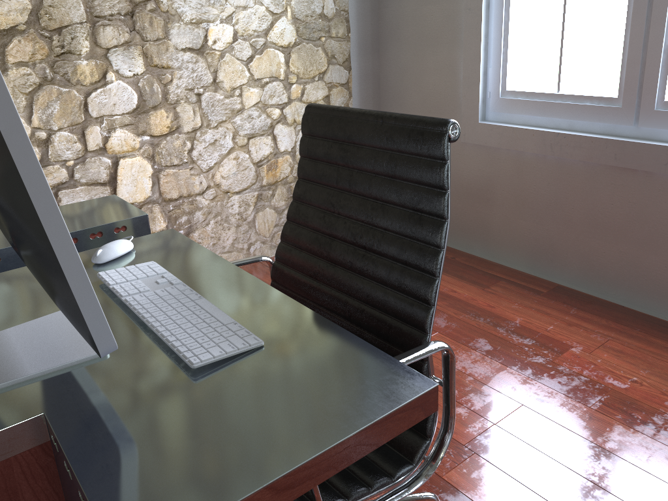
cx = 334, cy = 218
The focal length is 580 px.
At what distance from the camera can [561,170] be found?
8.51 ft

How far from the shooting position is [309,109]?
1.29 meters

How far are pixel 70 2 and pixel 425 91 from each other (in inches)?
69.2

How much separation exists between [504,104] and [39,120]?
2083 millimetres

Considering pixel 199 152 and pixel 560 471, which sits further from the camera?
pixel 199 152

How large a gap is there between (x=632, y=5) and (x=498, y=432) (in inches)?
67.5

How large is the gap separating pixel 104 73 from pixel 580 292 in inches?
89.2

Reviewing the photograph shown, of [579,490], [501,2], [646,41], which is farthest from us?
[501,2]

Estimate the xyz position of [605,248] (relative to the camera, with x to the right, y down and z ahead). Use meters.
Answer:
(1.18, 0.13, 2.52)

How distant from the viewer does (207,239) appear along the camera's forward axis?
288 cm

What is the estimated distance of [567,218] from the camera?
2630 millimetres

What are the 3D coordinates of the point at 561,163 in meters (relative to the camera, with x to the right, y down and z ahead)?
(1.02, -0.25, 2.59)

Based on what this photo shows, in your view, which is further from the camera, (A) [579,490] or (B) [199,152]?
(B) [199,152]

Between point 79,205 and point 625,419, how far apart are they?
1.75 m

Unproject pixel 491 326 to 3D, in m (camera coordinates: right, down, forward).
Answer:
(0.64, 0.44, 2.34)

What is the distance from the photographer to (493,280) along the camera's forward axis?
108 inches

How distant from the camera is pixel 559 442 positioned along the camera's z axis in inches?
66.5

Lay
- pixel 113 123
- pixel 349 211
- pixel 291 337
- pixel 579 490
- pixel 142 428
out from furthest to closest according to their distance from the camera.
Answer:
1. pixel 113 123
2. pixel 579 490
3. pixel 349 211
4. pixel 291 337
5. pixel 142 428

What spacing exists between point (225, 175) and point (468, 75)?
4.28 feet

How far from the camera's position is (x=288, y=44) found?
9.61 ft

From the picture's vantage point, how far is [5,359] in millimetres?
862

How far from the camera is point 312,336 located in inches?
35.3

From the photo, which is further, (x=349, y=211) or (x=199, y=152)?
(x=199, y=152)
